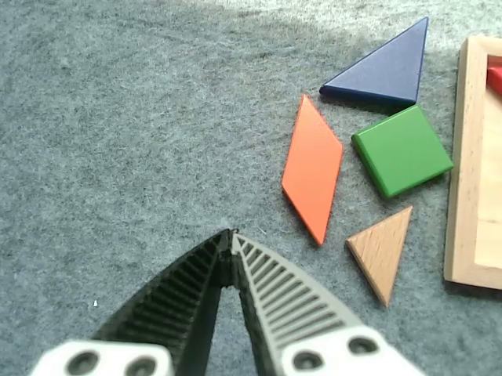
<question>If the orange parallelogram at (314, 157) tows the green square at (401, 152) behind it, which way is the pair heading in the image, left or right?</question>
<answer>left</answer>
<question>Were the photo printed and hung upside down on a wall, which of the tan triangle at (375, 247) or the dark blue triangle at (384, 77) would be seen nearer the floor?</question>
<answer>the dark blue triangle</answer>
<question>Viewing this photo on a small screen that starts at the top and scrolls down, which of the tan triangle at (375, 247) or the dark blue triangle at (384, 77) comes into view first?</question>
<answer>the dark blue triangle</answer>
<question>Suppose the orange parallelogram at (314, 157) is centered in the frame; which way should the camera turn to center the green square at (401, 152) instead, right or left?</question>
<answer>right</answer>
